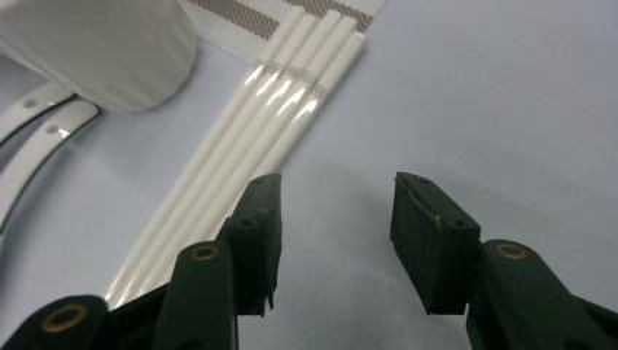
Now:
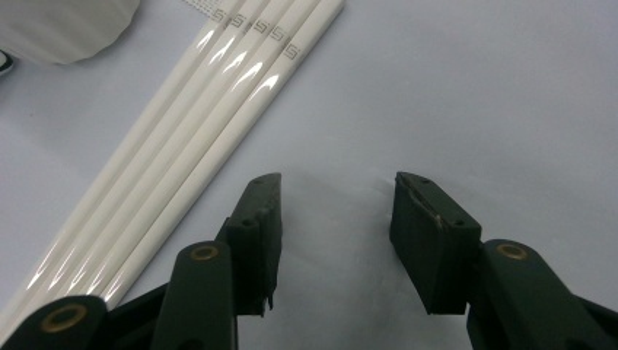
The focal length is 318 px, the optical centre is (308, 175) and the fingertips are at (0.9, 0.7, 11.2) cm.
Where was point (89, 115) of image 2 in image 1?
[156, 151]
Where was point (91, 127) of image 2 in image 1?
[158, 161]
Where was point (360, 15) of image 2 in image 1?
[380, 54]
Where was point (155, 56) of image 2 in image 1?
[208, 100]
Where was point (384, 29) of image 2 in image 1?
[402, 65]
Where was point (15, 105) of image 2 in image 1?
[101, 145]
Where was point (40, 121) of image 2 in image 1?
[119, 158]
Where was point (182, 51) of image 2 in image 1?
[230, 95]
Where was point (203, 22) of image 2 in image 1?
[246, 70]
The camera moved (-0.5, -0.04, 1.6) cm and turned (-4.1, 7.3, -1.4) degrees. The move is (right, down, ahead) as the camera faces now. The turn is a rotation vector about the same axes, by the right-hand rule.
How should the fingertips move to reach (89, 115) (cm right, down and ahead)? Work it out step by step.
In image 1: (156, 151)
Lens distortion: small, but the point shifts too little to triangulate reliably
Depth ≈ 11.9 cm
Right of the camera = (x - centre x) × depth / focal length = (89 - 308) × 11.9 / 318 = -8.2 cm
Down from the camera = (y - centre y) × depth / focal length = (115 - 175) × 11.9 / 318 = -2.2 cm
From the fingertips = (right, down, depth) - fingertips = (-8.2, -2.2, 11.9) - (0.9, 0.7, 11.2) = (-9.1, -2.9, 0.7) cm
Between the fingers? no
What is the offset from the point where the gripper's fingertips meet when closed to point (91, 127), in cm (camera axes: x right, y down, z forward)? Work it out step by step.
In image 1: (158, 161)
Lens distortion: small, but the point shifts too little to triangulate reliably
Depth ≈ 11.8 cm
Right of the camera = (x - centre x) × depth / focal length = (91 - 308) × 11.8 / 318 = -8.1 cm
Down from the camera = (y - centre y) × depth / focal length = (127 - 175) × 11.8 / 318 = -1.8 cm
From the fingertips = (right, down, depth) - fingertips = (-8.1, -1.8, 11.8) - (0.9, 0.7, 11.2) = (-9.0, -2.5, 0.6) cm
Between the fingers? no
